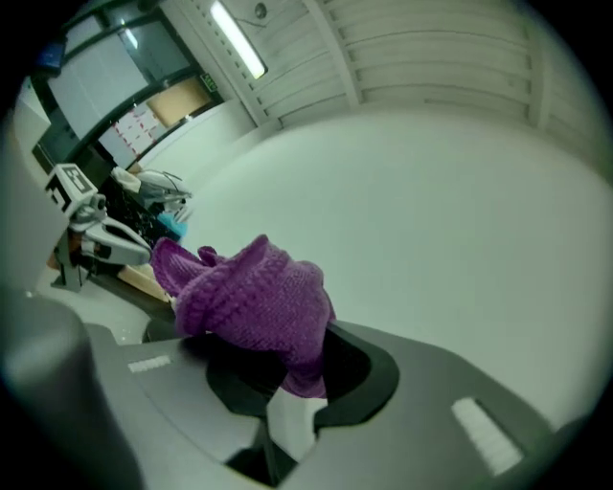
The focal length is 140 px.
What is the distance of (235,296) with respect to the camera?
64mm

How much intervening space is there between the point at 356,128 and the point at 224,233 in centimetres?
88.0

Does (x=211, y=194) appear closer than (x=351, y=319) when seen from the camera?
No

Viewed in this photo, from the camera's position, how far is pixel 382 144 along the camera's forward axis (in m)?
0.46

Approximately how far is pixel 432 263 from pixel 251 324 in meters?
0.25

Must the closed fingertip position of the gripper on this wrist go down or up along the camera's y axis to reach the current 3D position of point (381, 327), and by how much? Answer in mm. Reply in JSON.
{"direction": "down", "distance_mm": 56}

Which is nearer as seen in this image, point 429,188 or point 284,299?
point 284,299

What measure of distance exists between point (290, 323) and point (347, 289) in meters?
0.16

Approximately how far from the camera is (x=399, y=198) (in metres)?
0.28

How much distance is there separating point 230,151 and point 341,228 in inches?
88.97

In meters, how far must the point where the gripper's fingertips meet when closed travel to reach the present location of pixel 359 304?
0.12

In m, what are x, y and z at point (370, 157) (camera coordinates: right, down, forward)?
(0.214, -0.296, 0.424)

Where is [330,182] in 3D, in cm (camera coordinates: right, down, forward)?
(7.2, -18.7, 41.1)

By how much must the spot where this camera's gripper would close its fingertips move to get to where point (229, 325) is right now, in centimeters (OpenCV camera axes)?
(-3.0, -1.4, -4.8)

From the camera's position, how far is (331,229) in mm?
300

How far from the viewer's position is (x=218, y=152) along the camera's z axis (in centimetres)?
174.5

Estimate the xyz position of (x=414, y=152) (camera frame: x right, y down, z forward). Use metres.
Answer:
(0.346, -0.297, 0.356)

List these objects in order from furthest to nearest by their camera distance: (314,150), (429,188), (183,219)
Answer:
(183,219) > (314,150) > (429,188)

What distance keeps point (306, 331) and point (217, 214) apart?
747 millimetres

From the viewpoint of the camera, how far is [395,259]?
20.8 cm

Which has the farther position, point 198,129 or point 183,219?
point 198,129

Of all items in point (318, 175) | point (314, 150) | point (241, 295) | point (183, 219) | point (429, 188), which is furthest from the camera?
point (183, 219)

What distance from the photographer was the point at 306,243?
303mm

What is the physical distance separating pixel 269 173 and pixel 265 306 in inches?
29.66

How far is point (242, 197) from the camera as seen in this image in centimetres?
63.1

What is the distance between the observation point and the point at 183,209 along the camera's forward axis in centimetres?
94.2

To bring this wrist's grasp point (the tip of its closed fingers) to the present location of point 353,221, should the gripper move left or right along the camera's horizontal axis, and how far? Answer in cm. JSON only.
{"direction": "right", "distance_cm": 10.4}
